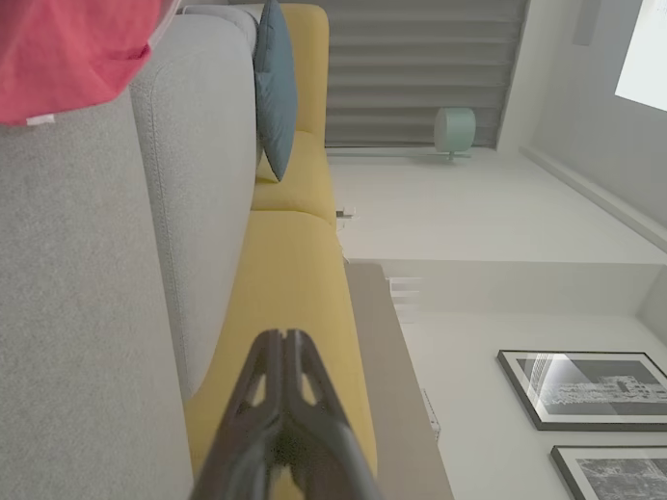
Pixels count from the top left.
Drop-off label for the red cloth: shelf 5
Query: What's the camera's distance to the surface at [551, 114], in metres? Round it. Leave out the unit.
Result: 3.8
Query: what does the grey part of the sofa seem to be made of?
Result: Woven fabric upholstery
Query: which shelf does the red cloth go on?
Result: The red cloth goes on shelf 5.
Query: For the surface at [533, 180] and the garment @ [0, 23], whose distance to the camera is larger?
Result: surface at [533, 180]
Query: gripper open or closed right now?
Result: The gripper looks closed, with its fingertips together.
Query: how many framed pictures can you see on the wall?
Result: Two framed pictures
